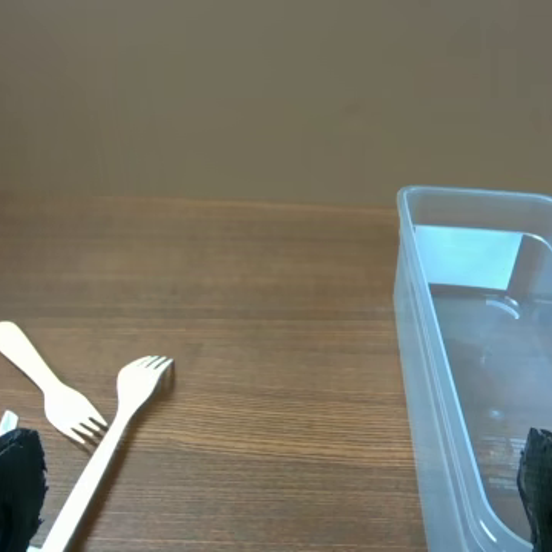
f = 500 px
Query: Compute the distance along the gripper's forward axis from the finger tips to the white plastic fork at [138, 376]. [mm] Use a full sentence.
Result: Ignoring sideways offset, the white plastic fork at [138, 376] is ahead of the fingertips along the approach axis by 197 mm.
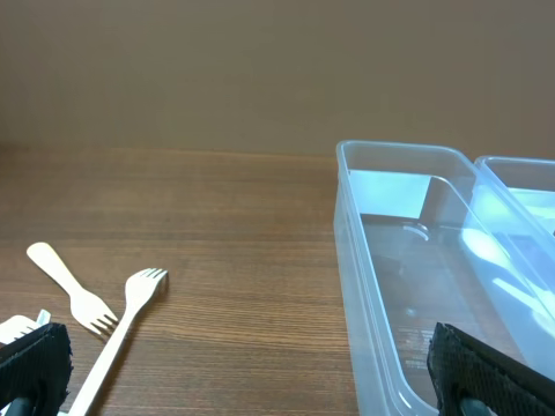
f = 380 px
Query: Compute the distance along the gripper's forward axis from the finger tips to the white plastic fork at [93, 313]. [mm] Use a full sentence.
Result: Ignoring sideways offset, the white plastic fork at [93, 313] is ahead of the fingertips along the approach axis by 170 mm.
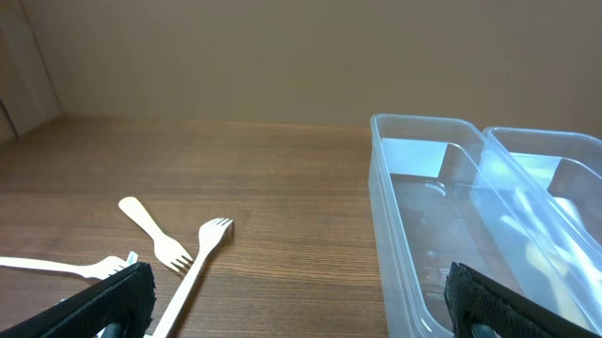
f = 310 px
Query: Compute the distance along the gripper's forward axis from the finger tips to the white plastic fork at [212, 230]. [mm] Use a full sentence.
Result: Ignoring sideways offset, the white plastic fork at [212, 230] is ahead of the fingertips along the approach axis by 199 mm.
